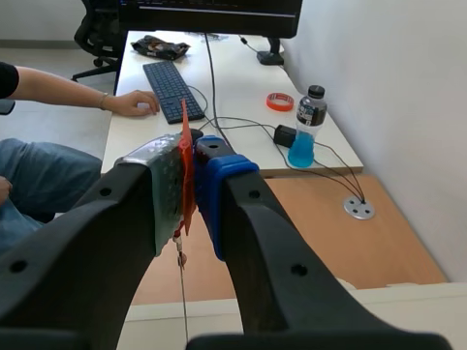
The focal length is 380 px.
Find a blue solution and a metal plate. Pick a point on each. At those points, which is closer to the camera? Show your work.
Blue solution: at (302, 148), depth ≈ 100.0 cm
Metal plate: at (358, 210), depth ≈ 90.7 cm
Compare the depths: 90.7 < 100.0
Closer: metal plate
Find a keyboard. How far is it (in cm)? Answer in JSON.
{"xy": [167, 82], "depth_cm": 131.5}
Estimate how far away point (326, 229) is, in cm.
85.0
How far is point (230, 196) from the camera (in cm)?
9.5
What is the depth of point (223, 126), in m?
1.141
